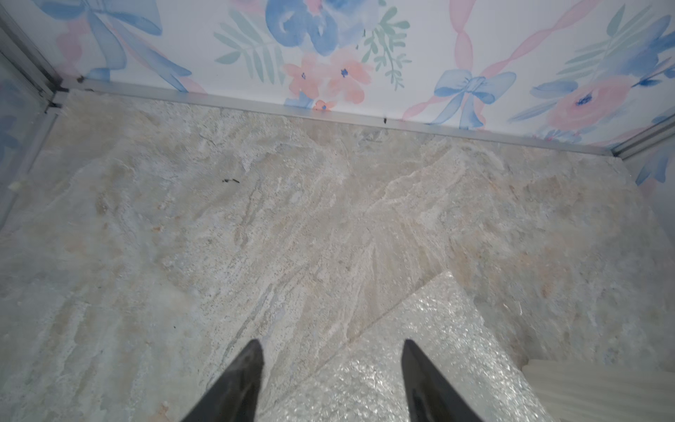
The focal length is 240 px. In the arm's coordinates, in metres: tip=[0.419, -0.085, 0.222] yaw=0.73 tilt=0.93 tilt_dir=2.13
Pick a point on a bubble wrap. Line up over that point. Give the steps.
Bubble wrap: pixel (354, 390)
Going straight down, the gripper lands at: (294, 339)
Error right in the image ≈ 0.072 m
Error up in the image ≈ -0.050 m
Image right, in the arm's axes = (cos(yaw), sin(yaw)) = (cos(0.73), sin(0.73)) = (0.745, 0.667)
Image up, in the arm's axes = (-sin(yaw), cos(yaw)) = (-0.667, 0.745)
Move = error right × image right + error up × image up = 0.072 × (0.745, 0.667) + (-0.050) × (-0.667, 0.745) = (0.087, 0.011) m
Goal = tip + move = (0.419, -0.085) + (0.087, 0.011) = (0.506, -0.074) m
Length of the move = √(0.087² + 0.011²) = 0.088 m
Already lined up (within 0.02 m)? 0.088 ≥ 0.02, so no
